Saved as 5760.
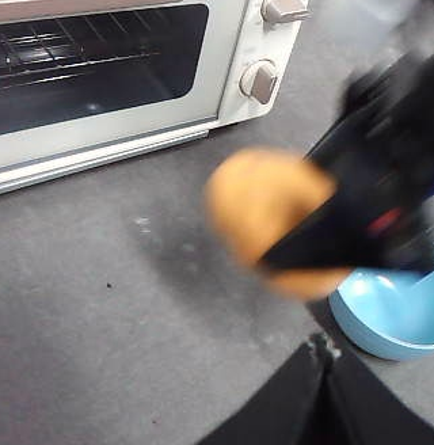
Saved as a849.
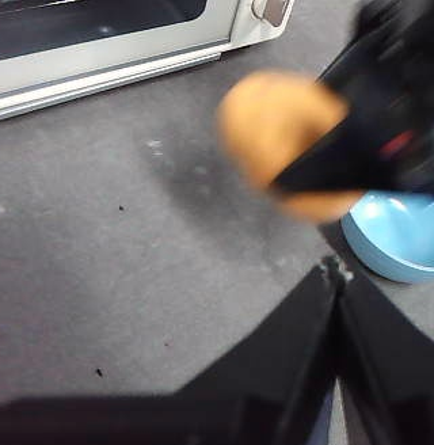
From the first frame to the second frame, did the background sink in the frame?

No

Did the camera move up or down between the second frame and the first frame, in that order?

Up

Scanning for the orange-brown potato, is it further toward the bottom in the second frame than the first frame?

No

